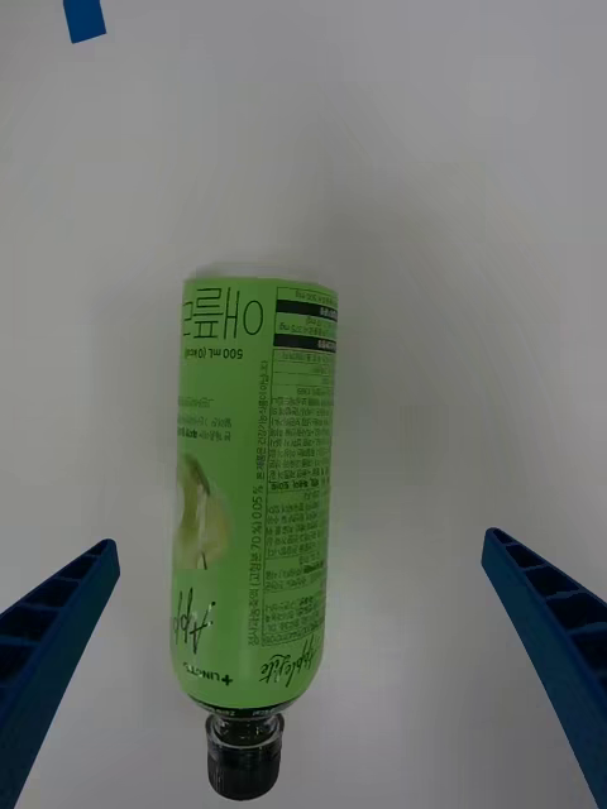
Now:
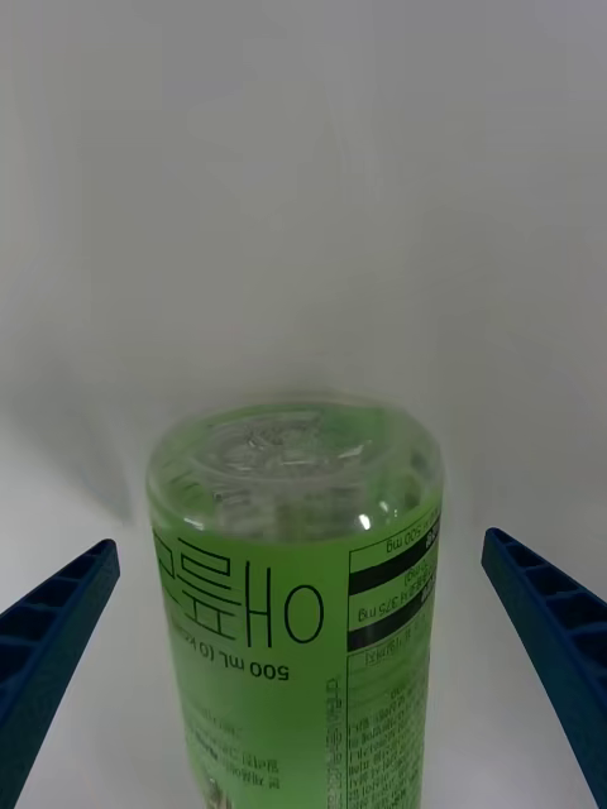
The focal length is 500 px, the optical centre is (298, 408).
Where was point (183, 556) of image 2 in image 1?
[198, 299]
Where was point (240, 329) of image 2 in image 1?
[242, 263]
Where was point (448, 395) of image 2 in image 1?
[356, 305]
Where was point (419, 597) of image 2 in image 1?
[315, 340]
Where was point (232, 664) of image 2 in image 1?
[214, 353]
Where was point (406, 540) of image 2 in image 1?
[307, 297]
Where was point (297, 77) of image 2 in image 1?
[282, 145]
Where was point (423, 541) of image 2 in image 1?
[317, 307]
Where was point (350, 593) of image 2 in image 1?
[276, 311]
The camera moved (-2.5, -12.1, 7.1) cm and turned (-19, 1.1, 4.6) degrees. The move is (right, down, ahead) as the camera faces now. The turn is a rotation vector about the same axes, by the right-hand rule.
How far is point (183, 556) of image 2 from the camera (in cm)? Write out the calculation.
In image 1: (198, 299)
Lens distortion: small
With the camera's turn undone = (198, 299) rotated by (19, -1.1, -4.6) degrees = (156, 114)
Disparity in y = 114 - 556 = -442 px
Pixels from centre = 114 - 408 = -294 px
Depth = (focal length * move down - pixels from centre * move ahead) / disparity = (500 * (-12.1) - (-294) * 7.1) / (-442) = (-6050 - (-2087.4)) / (-442) = -3962.6 / (-442) = 9.0 cm
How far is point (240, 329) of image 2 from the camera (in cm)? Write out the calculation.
In image 1: (242, 263)
Lens distortion: small
With the camera's turn undone = (242, 263) rotated by (19, -1.1, -4.6) degrees = (201, 62)
Disparity in y = 62 - 329 = -267 px
Pixels from centre = 62 - 408 = -346 px
Depth = (focal length * move down - pixels from centre * move ahead) / disparity = (500 * (-12.1) - (-346) * 7.1) / (-267) = (-6050 - (-2456.6)) / (-267) = -3593.4 / (-267) = 13.5 cm
